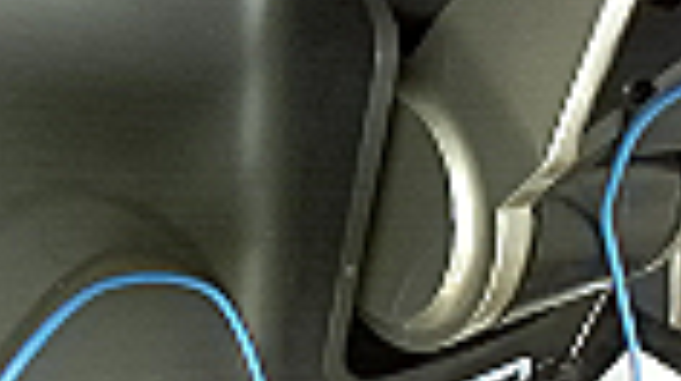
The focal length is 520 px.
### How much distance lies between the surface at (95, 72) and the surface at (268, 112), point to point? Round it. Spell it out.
seven centimetres

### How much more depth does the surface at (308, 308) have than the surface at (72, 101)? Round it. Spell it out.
five centimetres

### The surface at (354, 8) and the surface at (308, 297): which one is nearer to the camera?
the surface at (354, 8)

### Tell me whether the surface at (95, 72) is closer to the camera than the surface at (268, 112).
yes

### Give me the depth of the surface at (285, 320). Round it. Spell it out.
twenty-five centimetres

